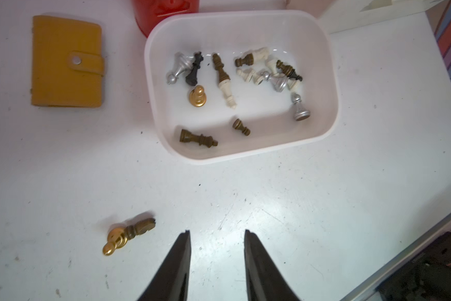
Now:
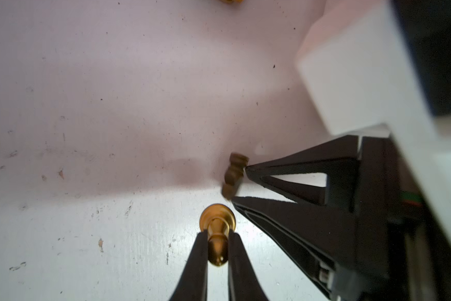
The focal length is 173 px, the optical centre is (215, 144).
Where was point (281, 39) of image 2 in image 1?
[141, 113]
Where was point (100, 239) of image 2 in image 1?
[56, 289]
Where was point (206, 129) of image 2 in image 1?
[106, 192]
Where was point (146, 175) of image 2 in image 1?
[74, 237]
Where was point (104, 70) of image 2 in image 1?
[26, 183]
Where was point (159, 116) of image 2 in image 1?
[71, 197]
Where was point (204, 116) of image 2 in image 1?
[102, 185]
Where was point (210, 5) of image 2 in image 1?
[83, 114]
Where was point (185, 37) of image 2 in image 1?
[73, 140]
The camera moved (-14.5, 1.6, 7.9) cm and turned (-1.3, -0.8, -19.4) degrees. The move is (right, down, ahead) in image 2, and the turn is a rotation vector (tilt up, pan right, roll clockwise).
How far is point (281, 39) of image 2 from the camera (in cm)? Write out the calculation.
In image 1: (141, 113)
Lens distortion: small, but non-square pixels can throw off triangulation
Estimated depth ≈ 16.7 cm
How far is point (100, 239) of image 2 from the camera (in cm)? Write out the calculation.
In image 1: (56, 289)
Lens distortion: small, but non-square pixels can throw off triangulation
Estimated depth ≈ 14.3 cm
